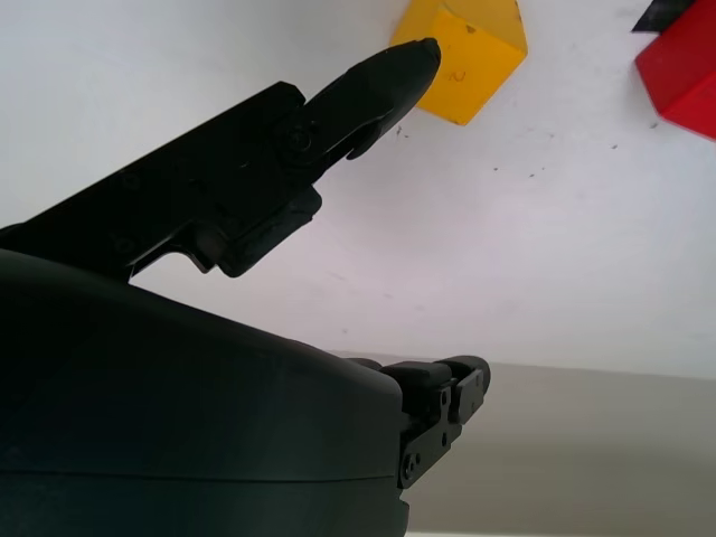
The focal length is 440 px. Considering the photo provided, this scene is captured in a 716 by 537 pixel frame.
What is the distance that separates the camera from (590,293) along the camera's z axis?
0.50 metres

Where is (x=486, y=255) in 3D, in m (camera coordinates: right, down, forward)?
(0.120, -0.014, 0.444)

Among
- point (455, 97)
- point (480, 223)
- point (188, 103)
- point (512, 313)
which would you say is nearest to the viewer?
point (455, 97)

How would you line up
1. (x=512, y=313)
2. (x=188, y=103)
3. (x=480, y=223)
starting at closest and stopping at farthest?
(x=188, y=103)
(x=480, y=223)
(x=512, y=313)

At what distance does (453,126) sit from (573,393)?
0.53m

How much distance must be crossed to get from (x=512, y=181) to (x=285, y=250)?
228 millimetres

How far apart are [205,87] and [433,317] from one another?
390 mm

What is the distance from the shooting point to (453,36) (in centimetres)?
18.9

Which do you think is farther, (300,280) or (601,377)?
(601,377)

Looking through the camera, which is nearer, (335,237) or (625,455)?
(335,237)

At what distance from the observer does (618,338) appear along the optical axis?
0.61 metres

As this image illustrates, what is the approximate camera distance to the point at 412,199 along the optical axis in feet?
1.22

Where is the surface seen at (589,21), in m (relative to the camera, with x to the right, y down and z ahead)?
(0.117, -0.131, 0.229)

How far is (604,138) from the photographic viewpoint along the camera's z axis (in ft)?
0.98

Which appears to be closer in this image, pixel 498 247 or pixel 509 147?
pixel 509 147

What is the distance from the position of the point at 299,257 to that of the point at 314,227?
0.06 metres

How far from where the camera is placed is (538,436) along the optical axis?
63.1cm

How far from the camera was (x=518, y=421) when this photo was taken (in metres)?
0.63

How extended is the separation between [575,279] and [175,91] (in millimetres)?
419

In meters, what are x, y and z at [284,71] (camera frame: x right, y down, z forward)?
(-0.050, -0.121, 0.267)

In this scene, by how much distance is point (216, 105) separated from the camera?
0.963 ft

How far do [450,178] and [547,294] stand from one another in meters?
0.24

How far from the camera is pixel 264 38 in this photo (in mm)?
249
